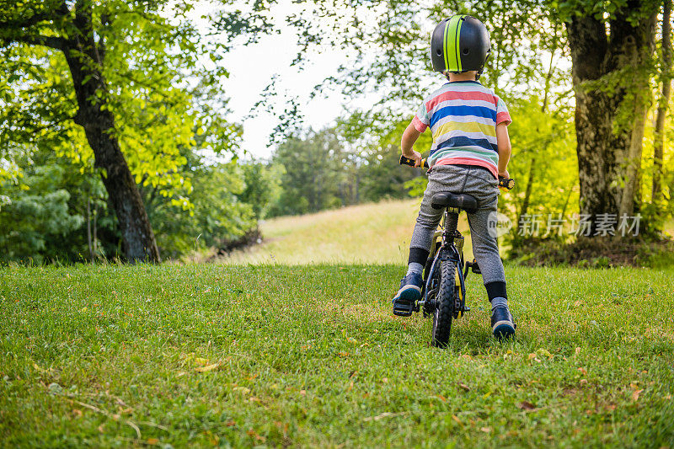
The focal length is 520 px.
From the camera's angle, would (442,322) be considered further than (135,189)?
No

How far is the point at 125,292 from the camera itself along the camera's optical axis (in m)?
5.15

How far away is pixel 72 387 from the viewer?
2799 millimetres

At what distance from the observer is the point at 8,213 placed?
17859 millimetres

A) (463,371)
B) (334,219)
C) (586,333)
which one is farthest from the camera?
(334,219)

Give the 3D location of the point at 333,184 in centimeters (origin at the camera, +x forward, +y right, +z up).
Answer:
(5903, -43, 463)

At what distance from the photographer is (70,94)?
10.8 m

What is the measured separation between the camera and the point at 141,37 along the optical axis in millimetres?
9617

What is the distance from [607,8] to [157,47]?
6.98 meters

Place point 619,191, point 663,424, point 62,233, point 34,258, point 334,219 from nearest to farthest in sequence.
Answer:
point 663,424 → point 619,191 → point 34,258 → point 62,233 → point 334,219

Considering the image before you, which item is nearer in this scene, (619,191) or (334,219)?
(619,191)

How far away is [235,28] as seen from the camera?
30.4 ft

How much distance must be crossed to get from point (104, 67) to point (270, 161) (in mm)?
53531

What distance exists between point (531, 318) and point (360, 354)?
1.78m

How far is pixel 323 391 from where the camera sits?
2893mm

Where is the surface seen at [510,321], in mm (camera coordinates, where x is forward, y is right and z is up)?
(3697, 1248, -695)

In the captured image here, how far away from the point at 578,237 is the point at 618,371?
6.33m

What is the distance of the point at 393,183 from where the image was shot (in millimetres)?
44844

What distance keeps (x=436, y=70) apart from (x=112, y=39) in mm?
6979

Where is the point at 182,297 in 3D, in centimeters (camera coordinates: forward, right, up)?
(493, -148, -70)

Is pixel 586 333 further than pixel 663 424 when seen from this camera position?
Yes

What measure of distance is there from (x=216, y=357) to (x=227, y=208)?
62.9ft

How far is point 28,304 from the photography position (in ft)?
15.2
